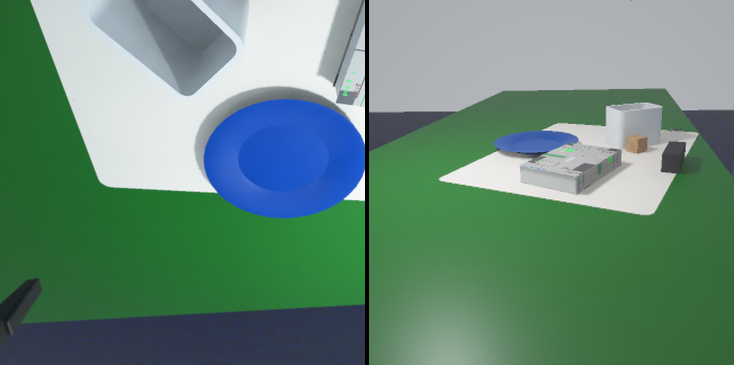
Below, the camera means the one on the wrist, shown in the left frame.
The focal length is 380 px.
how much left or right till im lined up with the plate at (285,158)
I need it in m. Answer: 0.08 m to the right to line up with the plate at (285,158).
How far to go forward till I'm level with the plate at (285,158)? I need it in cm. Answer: 35 cm ahead.
